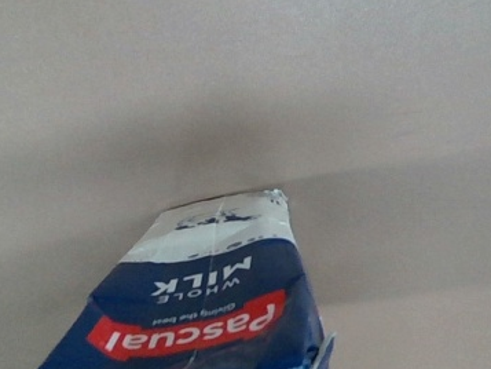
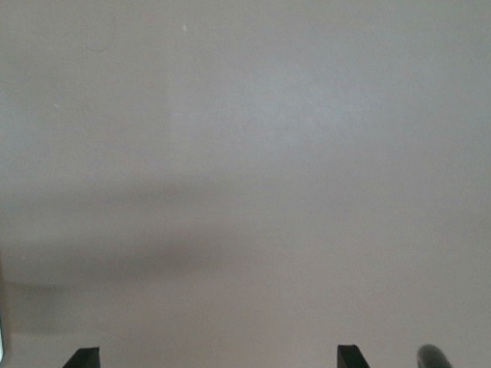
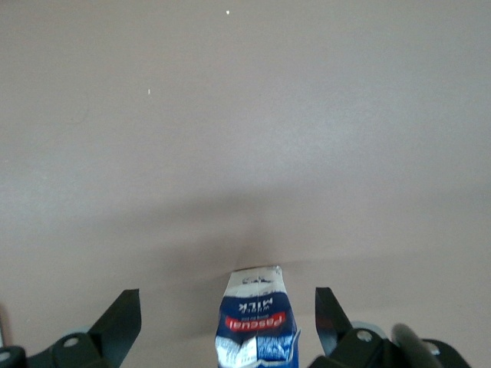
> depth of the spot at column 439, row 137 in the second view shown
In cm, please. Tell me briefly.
Around 57.8cm.
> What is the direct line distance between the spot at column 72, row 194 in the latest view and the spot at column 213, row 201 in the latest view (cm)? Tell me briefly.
About 21.4cm, straight-line.
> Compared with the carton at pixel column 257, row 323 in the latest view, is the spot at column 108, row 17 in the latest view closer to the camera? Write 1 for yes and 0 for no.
0
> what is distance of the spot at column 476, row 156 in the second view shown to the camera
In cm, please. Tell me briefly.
Around 58.3cm.
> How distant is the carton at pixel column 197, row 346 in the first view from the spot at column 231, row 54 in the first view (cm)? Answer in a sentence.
That's roughly 19.1cm.
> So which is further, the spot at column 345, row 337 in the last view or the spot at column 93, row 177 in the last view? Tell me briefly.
The spot at column 93, row 177 in the last view.
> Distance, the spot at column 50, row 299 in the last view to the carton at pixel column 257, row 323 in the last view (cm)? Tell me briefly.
36.8cm or so.
